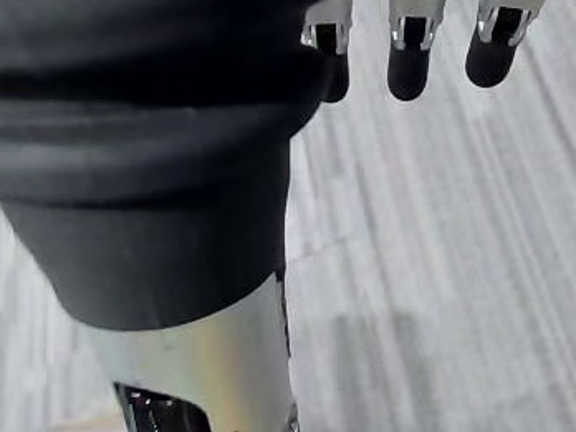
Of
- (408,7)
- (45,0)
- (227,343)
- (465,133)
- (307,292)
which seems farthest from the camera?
(307,292)

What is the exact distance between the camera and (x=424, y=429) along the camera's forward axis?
0.603 m

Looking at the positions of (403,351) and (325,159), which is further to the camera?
(325,159)

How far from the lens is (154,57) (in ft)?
0.172

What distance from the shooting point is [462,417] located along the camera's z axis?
0.575 metres

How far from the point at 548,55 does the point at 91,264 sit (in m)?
0.655

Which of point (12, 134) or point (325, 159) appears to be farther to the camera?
point (325, 159)

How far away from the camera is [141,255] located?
0.066 m

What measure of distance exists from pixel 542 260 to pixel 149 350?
56.7 centimetres

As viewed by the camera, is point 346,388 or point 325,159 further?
point 325,159

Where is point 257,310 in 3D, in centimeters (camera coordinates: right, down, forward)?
(-0.4, 1.4, 7.5)

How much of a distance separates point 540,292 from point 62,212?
22.79 inches

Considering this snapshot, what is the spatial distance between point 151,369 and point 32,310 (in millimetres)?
1326

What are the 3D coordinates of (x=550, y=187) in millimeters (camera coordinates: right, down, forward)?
(306, -33, 556)

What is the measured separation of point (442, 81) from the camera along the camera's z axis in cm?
67.5

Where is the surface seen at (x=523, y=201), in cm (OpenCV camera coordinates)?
(28.2, -1.8, 57.3)

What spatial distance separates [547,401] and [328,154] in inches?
17.69

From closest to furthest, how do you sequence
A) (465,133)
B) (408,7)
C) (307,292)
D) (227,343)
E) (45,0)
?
(45,0) → (227,343) → (408,7) → (465,133) → (307,292)

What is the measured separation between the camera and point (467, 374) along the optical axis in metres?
0.580

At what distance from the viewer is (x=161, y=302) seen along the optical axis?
0.069 m

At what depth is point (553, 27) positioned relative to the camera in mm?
584

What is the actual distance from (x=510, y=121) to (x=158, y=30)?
63.1 centimetres

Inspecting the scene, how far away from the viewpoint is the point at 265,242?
7.2 centimetres
